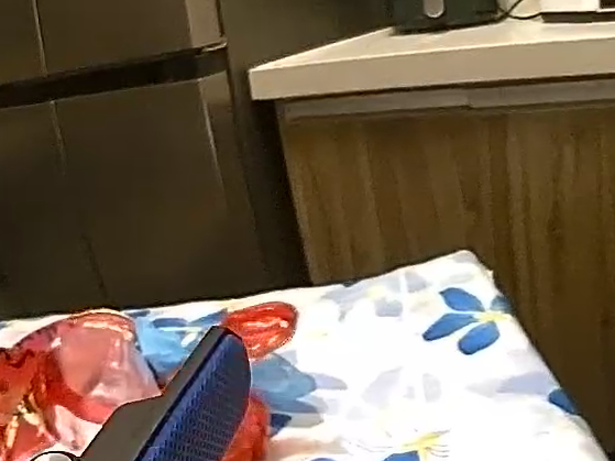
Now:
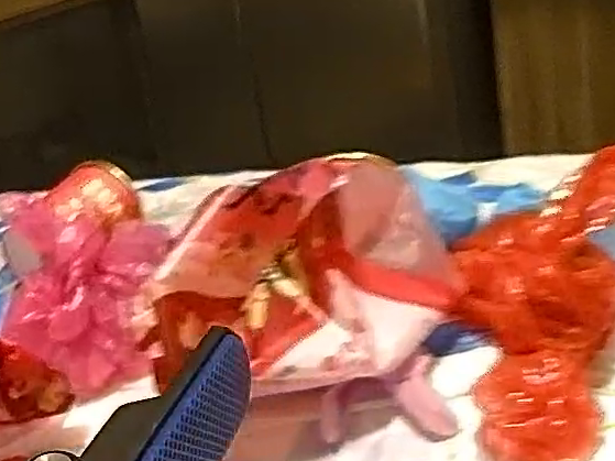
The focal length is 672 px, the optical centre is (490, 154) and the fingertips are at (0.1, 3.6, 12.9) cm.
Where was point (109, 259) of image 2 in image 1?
out of view
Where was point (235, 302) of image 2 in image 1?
[0, 429]
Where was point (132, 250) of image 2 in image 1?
out of view
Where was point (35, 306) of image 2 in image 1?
out of view
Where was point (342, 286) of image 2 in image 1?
[64, 418]
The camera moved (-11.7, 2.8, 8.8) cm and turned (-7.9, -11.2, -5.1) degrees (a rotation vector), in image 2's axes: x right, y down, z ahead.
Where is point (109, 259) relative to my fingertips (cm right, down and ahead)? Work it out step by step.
Match in image 1: out of view, so can't triangulate
Depth ≈ 27.7 cm
Right of the camera ≈ -17.9 cm
Down from the camera ≈ 4.9 cm
Offset = (right, down, depth) − fingertips = (-17.9, 4.9, 27.7) − (0.1, 3.6, 12.9) = (-18.0, 1.3, 14.8) cm
Between the fingers? no
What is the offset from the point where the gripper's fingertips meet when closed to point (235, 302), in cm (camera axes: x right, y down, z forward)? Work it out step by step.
Match in image 1: (0, 429)
Lens distortion: too large to triangulate
Depth ≈ 23.1 cm
Right of the camera ≈ -9.4 cm
Down from the camera ≈ 5.4 cm
Offset = (right, down, depth) − fingertips = (-9.4, 5.4, 23.1) − (0.1, 3.6, 12.9) = (-9.5, 1.8, 10.2) cm
Between the fingers? no
